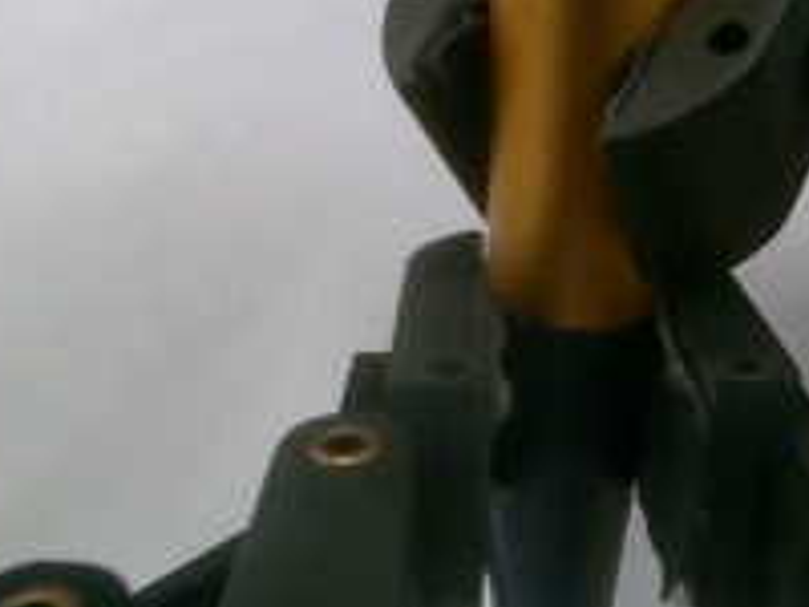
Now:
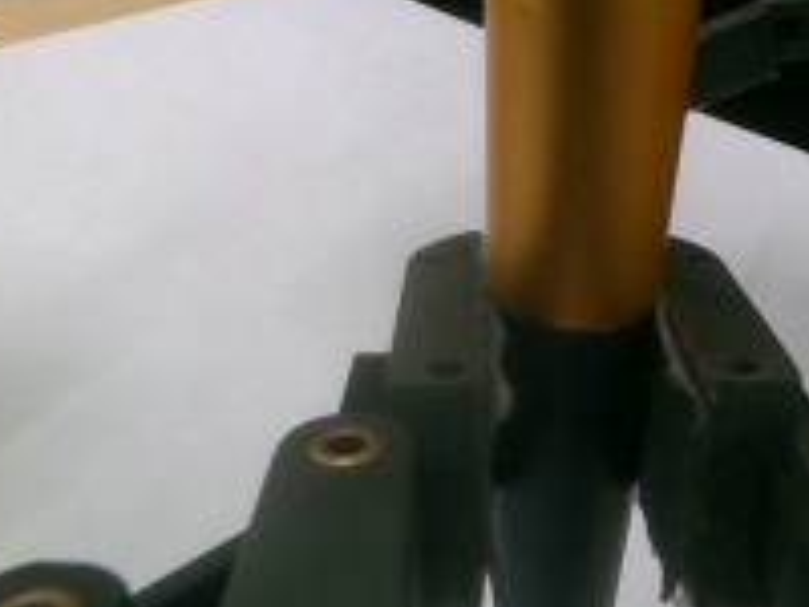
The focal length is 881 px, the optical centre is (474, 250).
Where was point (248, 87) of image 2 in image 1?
[12, 17]
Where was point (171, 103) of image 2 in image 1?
out of view
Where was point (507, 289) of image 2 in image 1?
on the gripper
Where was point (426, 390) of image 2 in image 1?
on the gripper
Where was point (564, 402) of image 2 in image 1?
on the gripper
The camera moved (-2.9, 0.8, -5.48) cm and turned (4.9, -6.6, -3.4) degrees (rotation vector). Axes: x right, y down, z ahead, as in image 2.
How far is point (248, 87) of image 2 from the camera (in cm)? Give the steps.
In image 1: (12, 17)
Lens distortion: small
Without the rotation = (12, 17) rotated by (-4.9, 6.6, 3.4) degrees = (153, 83)
Disparity in x = 153 - 248 = -95 px
Pixels from centre = 153 - 474 = -321 px
Depth = (focal length * move right - pixels from centre * move ahead) / disparity = (881 * (-2.9) - (-321) * (-5.48)) / (-95) = (-2554.9 - 1759.08) / (-95) = -4313.98 / (-95) = 45.4 cm
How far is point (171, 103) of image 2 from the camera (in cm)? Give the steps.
In image 1: out of view, so can't triangulate
Depth by eye ~ 41.5 cm
